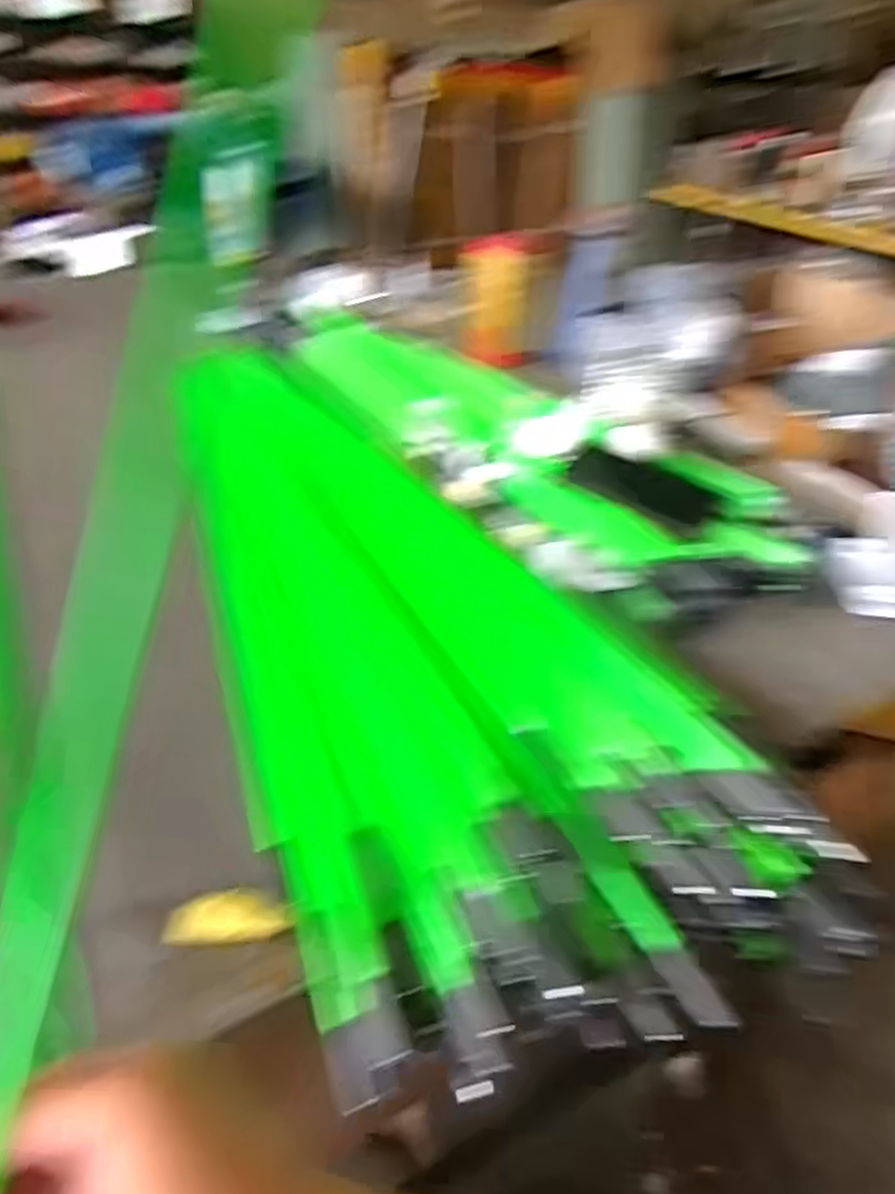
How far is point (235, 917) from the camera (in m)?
0.421
